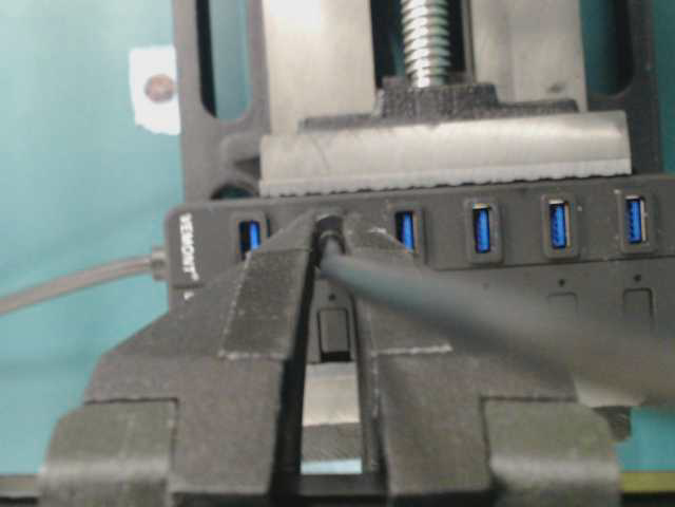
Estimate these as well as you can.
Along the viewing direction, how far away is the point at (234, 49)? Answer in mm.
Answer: ~239 millimeters
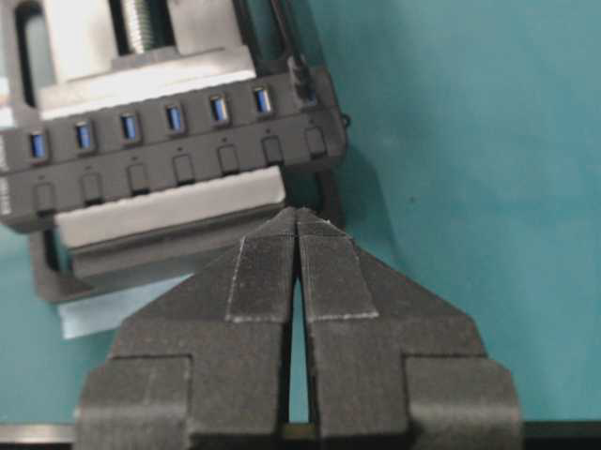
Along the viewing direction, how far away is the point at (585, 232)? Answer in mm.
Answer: ~333 millimeters
